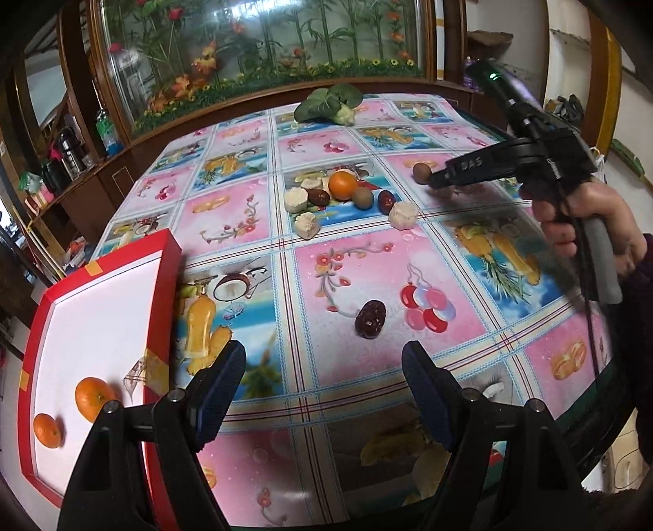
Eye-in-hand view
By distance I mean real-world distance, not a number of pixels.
Distance of the spot at (219,190) relative to the spot at (252,239)?
~132 mm

Distance of the spot at (428,103) relative to the spot at (315,334)?
~647 mm

Distance of the spot at (337,73) relative to the spot at (207,256)?
~1343 mm

